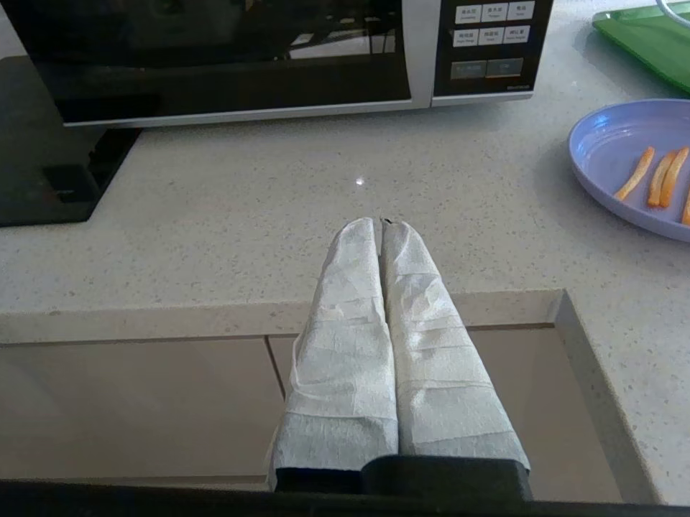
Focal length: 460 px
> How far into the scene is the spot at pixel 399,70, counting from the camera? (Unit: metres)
The depth is 0.443 m.
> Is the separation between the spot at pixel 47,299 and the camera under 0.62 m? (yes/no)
Yes
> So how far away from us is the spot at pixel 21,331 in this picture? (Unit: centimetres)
Roughly 34.9 cm.
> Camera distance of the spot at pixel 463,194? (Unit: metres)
About 0.399 m from the camera.
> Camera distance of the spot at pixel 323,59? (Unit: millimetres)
436 mm, roughly.
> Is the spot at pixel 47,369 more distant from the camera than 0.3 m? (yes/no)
Yes
